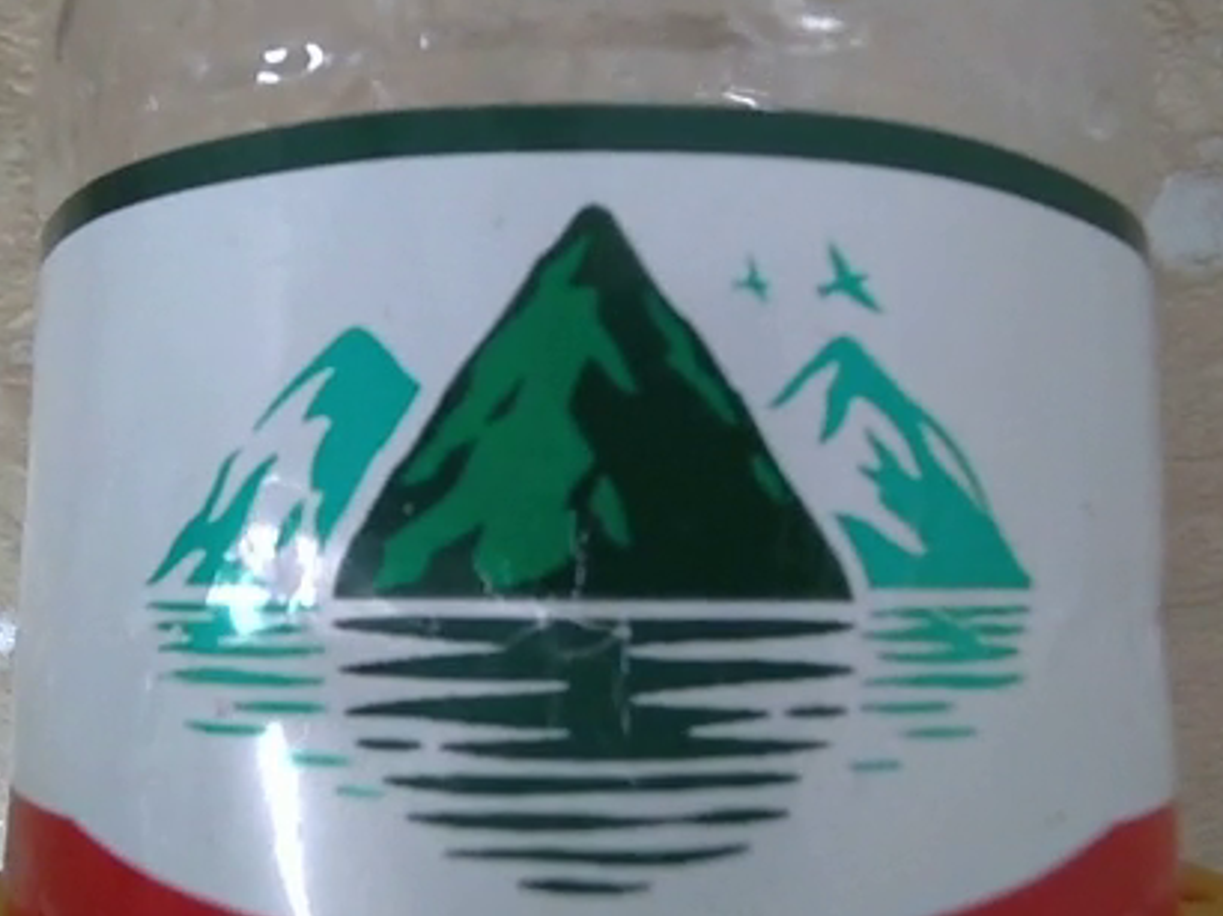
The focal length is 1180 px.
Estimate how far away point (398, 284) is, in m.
0.051
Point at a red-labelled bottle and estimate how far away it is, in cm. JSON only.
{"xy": [589, 583], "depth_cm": 4.8}
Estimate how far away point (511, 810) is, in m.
0.047
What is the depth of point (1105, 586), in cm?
5.8
